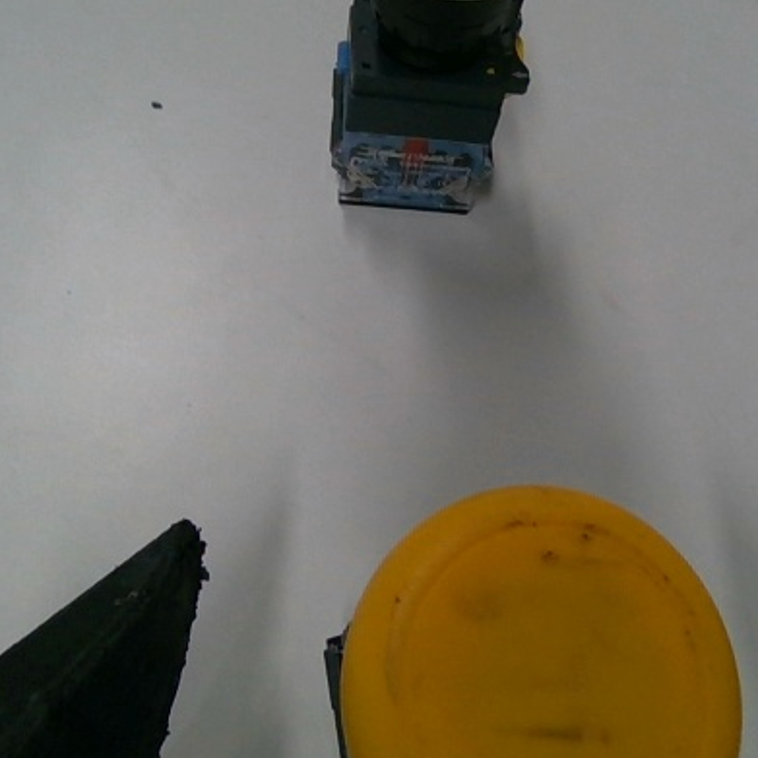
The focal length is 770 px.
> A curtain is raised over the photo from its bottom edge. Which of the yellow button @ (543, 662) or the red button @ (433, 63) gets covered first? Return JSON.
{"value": "the yellow button"}
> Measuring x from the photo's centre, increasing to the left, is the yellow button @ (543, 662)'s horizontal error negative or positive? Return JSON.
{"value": "negative"}
